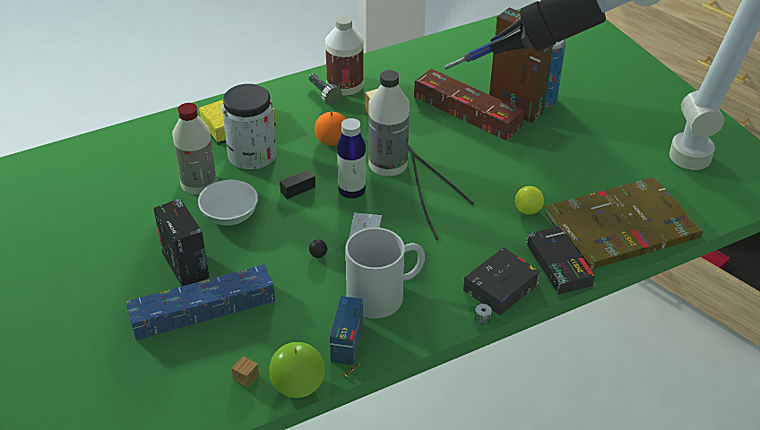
the book at (623, 222) camera distance = 1.61 metres
foreground pick, the box at (469, 104) vs the gear at (482, 314) = The gear
distance camera to the point at (429, 28) = 3.53 metres
